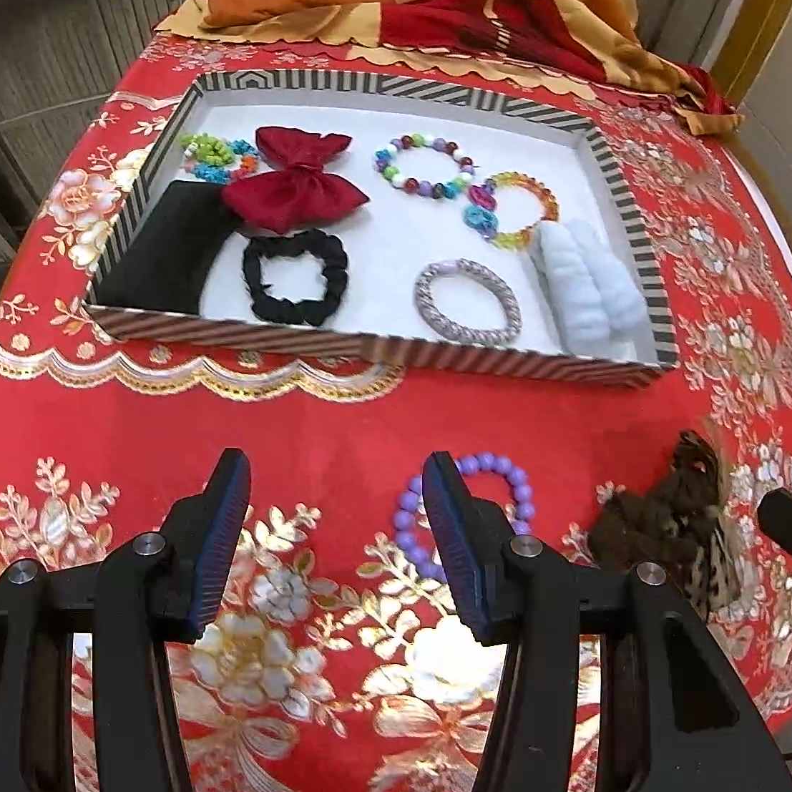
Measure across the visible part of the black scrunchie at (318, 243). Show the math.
Actual span ≈ 5.6 cm
Edge pixels: (246, 280), (348, 276)
Span in the image = √((348 - 246)² + (280 - 276)²) = 102 px
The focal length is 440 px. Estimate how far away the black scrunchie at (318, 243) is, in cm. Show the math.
Distance = focal length × actual span / span in the image = 440 × 5.6 / 102 = 24.2 cm
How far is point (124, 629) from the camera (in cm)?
5.5
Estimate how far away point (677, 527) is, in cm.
17.1
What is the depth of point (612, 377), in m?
0.210
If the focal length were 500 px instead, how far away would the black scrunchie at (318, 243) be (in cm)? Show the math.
Distance = focal length × actual span / span in the image = 500 × 5.6 / 102 = 27.5 cm
